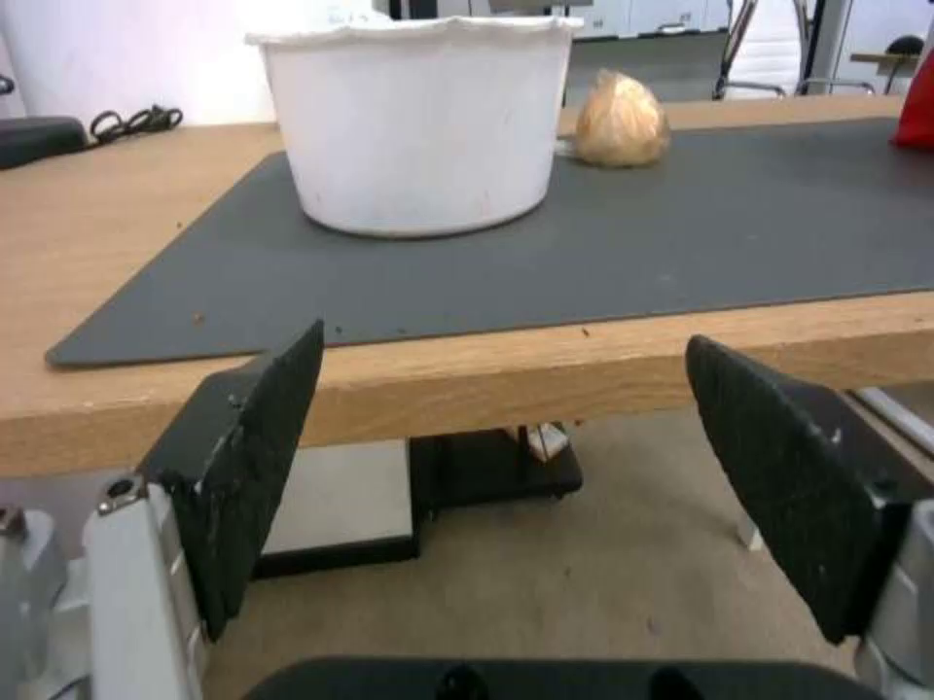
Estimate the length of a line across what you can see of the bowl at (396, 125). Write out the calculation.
Actual size ≈ 18.4 cm
Endpoints: (278, 125), (557, 127)
Apparent size = √((557 − 278)² + (127 − 125)²) = 279 px
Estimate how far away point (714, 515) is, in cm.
121.2
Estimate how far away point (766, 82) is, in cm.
233.3
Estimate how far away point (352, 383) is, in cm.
19.5
